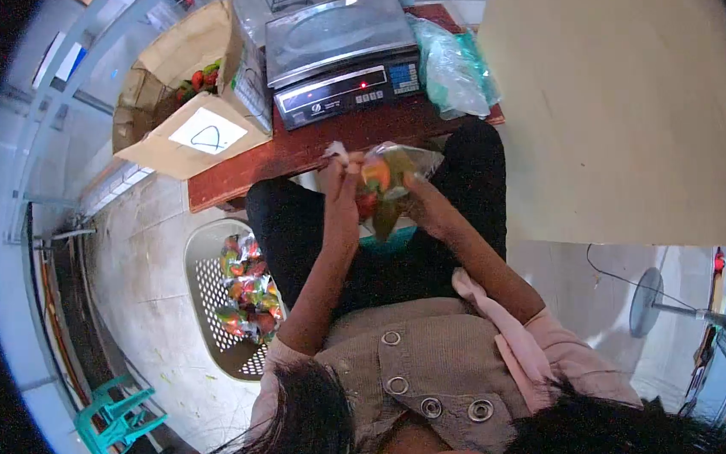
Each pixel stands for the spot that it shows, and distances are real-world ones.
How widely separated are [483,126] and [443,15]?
397mm

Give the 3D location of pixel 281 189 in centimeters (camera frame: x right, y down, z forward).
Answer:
(-18.4, -8.4, 56.8)

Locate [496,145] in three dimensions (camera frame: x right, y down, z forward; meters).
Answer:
(0.273, -0.167, 0.473)

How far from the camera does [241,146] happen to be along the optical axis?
593mm

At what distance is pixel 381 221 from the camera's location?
40.0 centimetres

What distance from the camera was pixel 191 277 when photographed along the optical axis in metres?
0.653

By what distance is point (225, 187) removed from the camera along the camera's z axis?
617 mm

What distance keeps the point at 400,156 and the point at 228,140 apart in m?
0.385

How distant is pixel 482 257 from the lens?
36.5 cm

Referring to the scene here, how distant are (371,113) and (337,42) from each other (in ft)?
0.635

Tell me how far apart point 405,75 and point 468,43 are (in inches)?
9.06

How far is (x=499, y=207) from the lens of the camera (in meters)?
0.468

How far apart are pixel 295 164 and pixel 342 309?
0.375 m

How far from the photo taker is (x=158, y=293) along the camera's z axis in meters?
1.116

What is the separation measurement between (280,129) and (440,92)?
38.7cm

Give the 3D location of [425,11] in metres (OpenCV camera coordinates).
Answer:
(0.163, -0.599, 0.532)

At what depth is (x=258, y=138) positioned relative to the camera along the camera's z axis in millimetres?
571

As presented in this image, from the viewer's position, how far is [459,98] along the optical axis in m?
0.516
